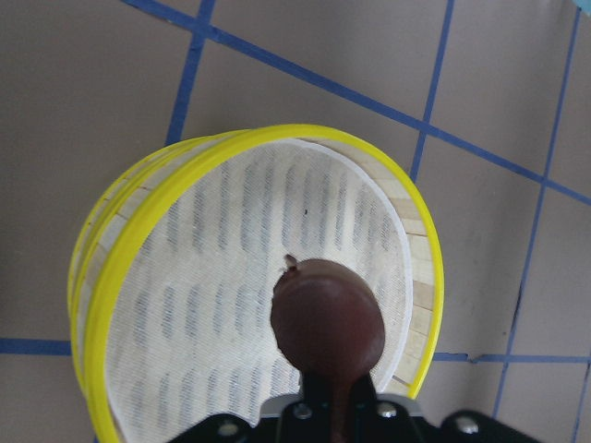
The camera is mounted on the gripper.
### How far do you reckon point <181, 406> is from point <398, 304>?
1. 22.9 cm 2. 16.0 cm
2

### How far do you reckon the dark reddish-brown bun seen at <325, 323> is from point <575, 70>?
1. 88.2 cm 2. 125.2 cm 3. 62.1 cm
3

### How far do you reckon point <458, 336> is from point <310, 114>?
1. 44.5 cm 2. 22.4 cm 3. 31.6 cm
3

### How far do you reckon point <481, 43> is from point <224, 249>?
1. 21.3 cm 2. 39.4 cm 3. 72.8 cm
2

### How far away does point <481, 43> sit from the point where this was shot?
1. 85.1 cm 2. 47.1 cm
2

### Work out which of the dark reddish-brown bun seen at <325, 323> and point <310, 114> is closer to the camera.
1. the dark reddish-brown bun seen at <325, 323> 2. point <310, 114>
1

